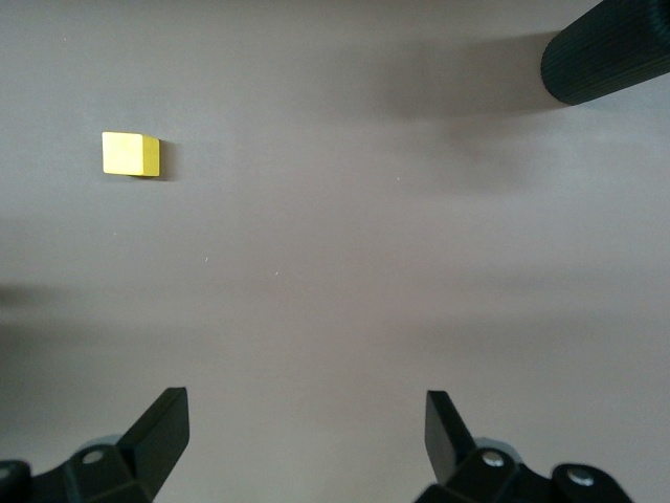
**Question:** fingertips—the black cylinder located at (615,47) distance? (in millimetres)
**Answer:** 413 mm

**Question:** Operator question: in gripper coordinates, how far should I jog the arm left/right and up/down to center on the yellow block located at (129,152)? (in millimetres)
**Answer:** left: 237 mm; up: 143 mm

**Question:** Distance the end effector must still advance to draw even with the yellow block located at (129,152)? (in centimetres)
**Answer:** 34.2 cm

